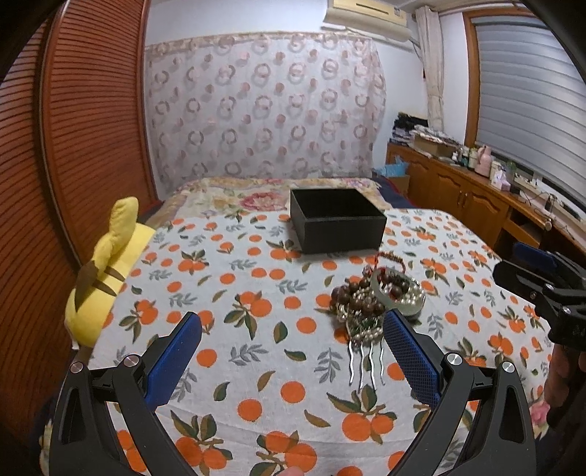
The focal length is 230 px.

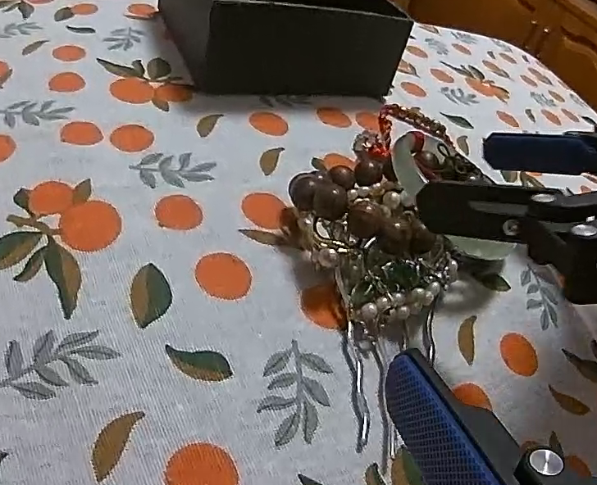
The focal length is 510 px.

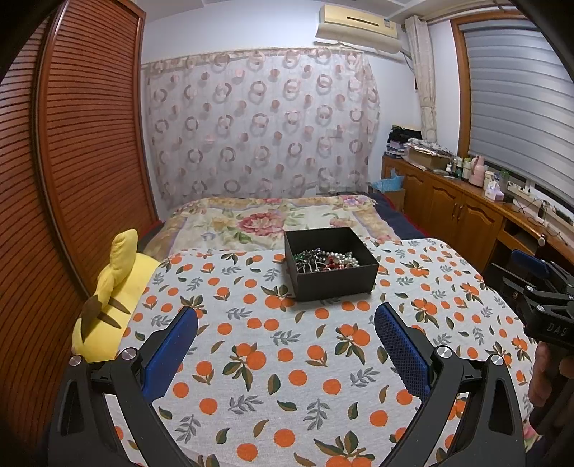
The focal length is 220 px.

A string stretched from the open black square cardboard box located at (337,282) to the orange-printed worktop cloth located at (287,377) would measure 6.0 inches.
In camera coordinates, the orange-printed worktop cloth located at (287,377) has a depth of 8.7 inches.
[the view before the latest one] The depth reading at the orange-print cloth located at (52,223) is 6.9 inches.
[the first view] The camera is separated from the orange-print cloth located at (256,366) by 7.3 inches.
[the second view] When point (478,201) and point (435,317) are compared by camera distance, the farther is point (435,317).
